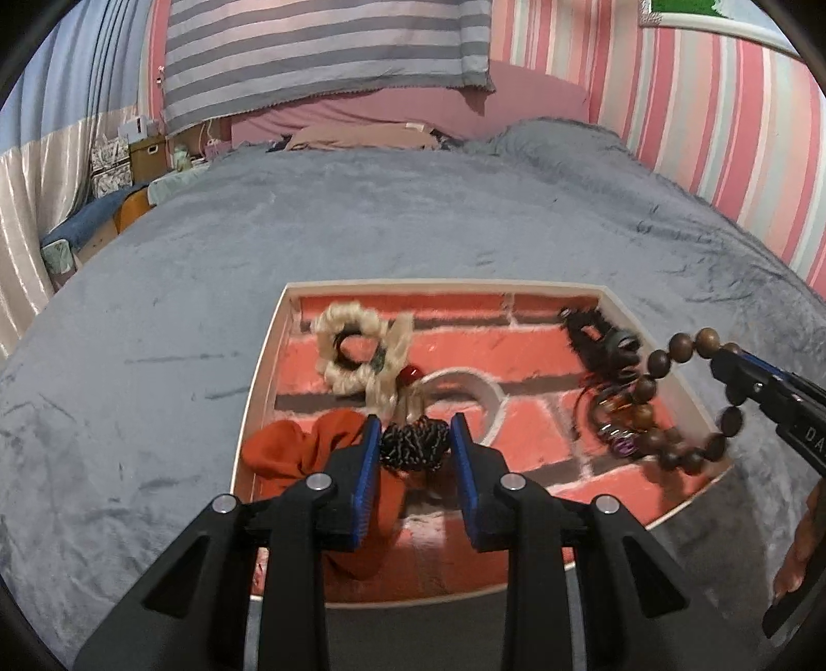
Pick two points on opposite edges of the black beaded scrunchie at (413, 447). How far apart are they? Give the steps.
Actual size ≈ 2.0 cm
Edges: (415, 420), (415, 472)
Size in the image = 472 - 420 = 52 px
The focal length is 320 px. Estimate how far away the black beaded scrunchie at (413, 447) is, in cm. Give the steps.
Distance = focal length · actual size / size in the image = 320 · 2.0 / 52 = 12.3 cm
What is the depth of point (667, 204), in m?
0.544
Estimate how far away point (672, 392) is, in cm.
21.3
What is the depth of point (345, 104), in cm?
122.9
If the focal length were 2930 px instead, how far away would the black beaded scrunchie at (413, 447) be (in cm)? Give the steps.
Distance = focal length · actual size / size in the image = 2930 · 2.0 / 52 = 112.7 cm
